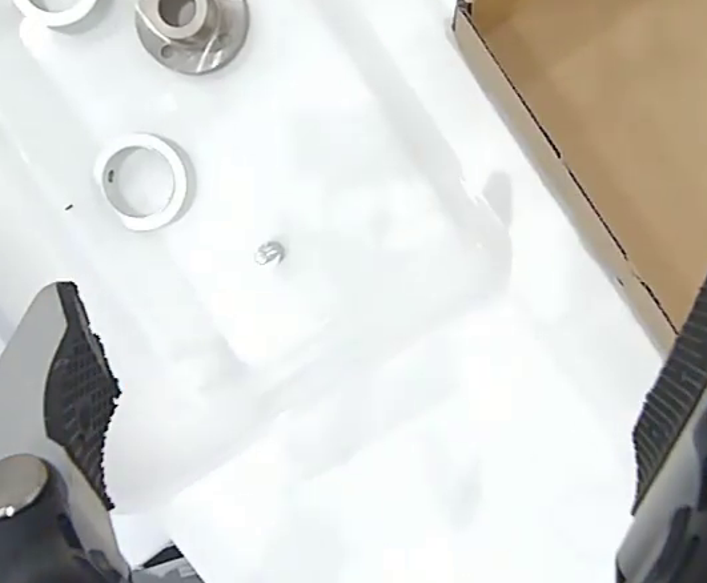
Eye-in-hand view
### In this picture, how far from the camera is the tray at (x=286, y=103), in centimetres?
That's 32.8 cm.

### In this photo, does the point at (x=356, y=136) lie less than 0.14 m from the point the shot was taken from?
No

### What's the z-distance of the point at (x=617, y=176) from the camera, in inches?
12.2 in, roughly.

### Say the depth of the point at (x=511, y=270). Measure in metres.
The point at (x=511, y=270) sits about 0.331 m away.

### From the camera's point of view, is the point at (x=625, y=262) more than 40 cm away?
No

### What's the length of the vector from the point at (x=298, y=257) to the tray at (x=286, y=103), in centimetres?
The distance is about 8.0 cm.

